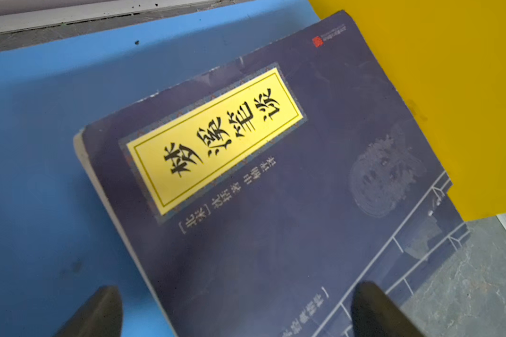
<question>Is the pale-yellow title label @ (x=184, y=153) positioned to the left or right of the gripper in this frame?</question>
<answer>Left!</answer>
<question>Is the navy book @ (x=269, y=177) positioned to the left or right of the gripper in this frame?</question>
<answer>Right!</answer>
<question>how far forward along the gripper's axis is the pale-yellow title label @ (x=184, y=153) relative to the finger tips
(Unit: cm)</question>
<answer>Roughly 5.2 centimetres ahead of the tips.</answer>
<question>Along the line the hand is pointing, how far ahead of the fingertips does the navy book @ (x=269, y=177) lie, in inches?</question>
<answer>2.4 inches in the pointing direction.</answer>
